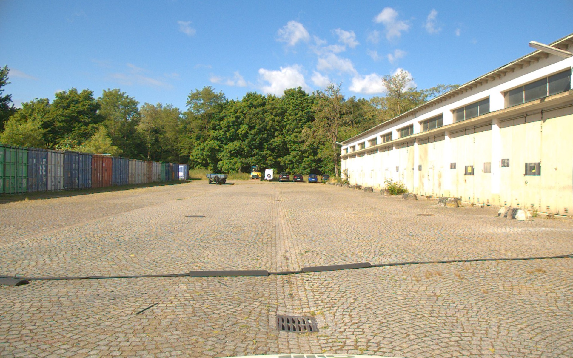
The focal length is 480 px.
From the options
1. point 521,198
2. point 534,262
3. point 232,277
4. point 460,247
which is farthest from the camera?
point 521,198

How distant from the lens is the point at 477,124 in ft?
77.8

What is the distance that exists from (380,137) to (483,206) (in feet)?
80.7

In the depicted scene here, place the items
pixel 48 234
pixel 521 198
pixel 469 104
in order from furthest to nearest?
1. pixel 469 104
2. pixel 521 198
3. pixel 48 234

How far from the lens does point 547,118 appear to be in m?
17.6

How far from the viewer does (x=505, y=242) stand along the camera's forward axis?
403 inches

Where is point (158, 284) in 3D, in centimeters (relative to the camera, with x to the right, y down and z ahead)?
(-181, 141, 657)

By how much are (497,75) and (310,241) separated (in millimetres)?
14109

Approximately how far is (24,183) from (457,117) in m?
24.2

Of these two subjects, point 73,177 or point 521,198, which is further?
point 73,177

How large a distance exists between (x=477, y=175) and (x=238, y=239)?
16455mm

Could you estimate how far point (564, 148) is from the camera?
1653 centimetres

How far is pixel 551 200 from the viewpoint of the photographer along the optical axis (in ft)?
56.7

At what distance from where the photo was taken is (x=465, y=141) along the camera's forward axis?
25.0 metres

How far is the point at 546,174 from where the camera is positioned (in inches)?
692

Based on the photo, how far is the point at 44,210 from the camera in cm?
1785

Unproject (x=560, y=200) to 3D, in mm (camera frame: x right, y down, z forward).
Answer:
(9349, 799, 16740)

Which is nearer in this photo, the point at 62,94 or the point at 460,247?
the point at 460,247

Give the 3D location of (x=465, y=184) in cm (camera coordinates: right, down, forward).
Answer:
(903, 42, 2491)

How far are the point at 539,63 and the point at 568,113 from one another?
2507 millimetres

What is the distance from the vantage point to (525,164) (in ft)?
62.6

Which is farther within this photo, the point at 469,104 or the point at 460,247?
the point at 469,104

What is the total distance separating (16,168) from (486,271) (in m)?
25.7
